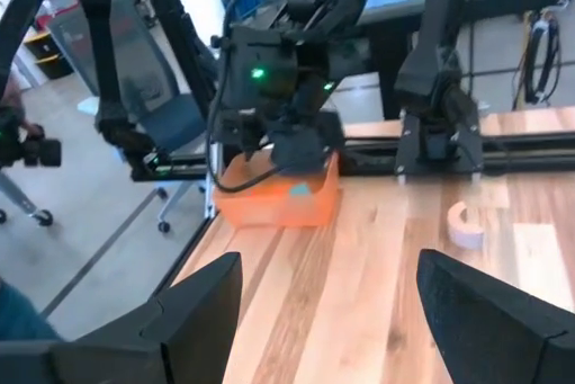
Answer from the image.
how far do the fingers have to go forward to get to the orange tray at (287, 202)
(A) 25.5 cm
(B) 40.5 cm
(C) 64.3 cm
(D) 102.2 cm
=> (B)
The gripper needs to line up with the orange tray; what side-to-side move does that take?
(A) left by 2.3 cm
(B) right by 2.3 cm
=> (A)
